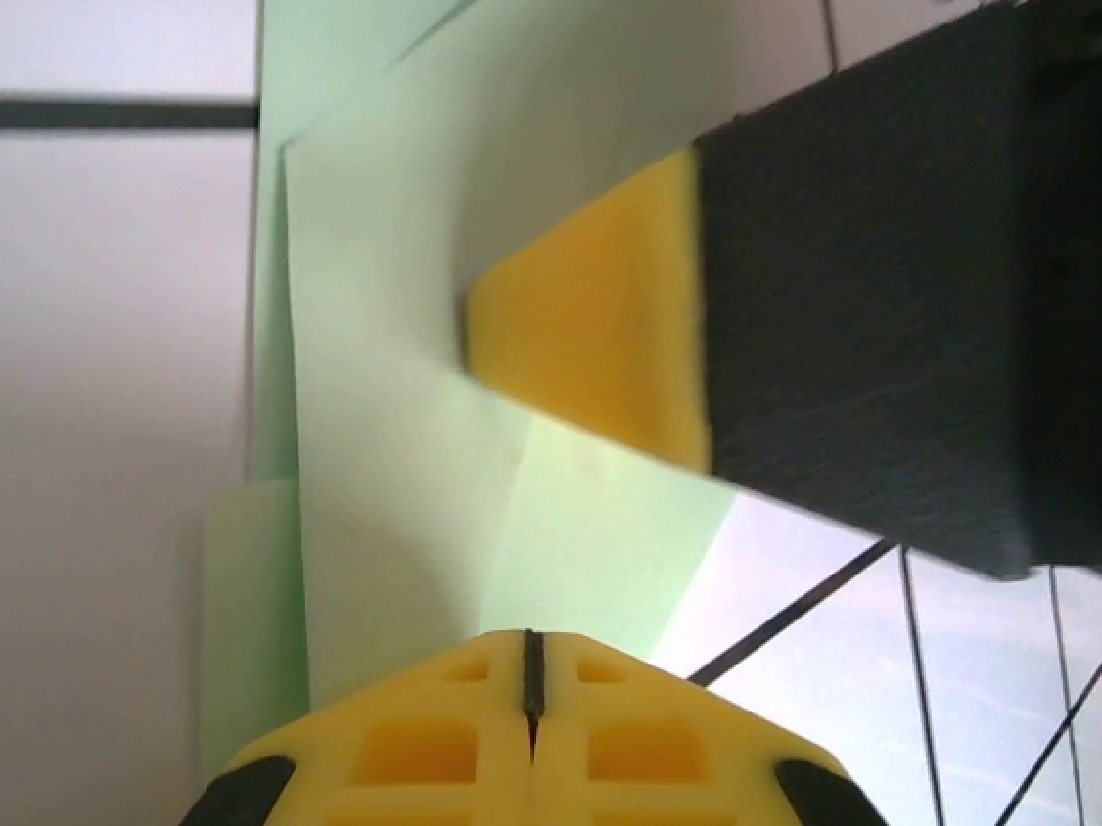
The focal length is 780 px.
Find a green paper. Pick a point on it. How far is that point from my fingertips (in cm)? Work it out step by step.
Where the fingertips would meet: pixel (534, 672), depth ≈ 9.4 cm
Green paper: pixel (255, 664), depth ≈ 9.0 cm
Ahead = object depth - fingertip depth = 9.0 - 9.4 = -0.4 cm
Right of the fingertips ≈ -3.3 cm
Down from the fingertips ≈ -0.2 cm
Distance = √(ahead² + right² + down²) = √((-0.4)² + (-3.3)² + (-0.2)²) = 3.3 cm
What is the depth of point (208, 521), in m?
0.087
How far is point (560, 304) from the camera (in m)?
0.093
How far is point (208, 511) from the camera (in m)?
0.087
